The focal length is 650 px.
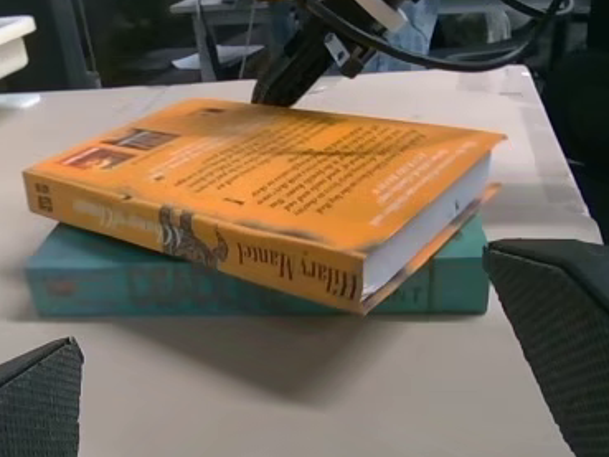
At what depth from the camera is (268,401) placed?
0.907 ft

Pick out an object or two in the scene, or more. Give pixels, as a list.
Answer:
- teal book (236, 289)

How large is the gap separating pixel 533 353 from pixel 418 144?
28.3cm

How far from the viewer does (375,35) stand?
0.407 meters

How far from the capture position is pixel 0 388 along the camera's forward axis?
75 mm

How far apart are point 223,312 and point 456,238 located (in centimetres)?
12.3

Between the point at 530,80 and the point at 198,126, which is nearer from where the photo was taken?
the point at 198,126

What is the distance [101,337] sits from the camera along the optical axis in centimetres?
29.8

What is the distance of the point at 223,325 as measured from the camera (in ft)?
1.056

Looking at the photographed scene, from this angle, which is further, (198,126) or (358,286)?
(198,126)

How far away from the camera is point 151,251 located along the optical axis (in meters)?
0.333

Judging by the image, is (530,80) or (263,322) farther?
(530,80)

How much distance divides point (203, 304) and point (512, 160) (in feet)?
0.912

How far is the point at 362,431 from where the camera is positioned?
10.60 inches

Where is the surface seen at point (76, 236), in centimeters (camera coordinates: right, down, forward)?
(-12.6, 0.4, 34.9)

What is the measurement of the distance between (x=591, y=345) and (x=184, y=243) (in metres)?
0.244

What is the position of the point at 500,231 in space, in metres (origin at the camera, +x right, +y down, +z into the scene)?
(0.114, 0.003, 0.399)

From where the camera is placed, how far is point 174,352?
0.973 ft
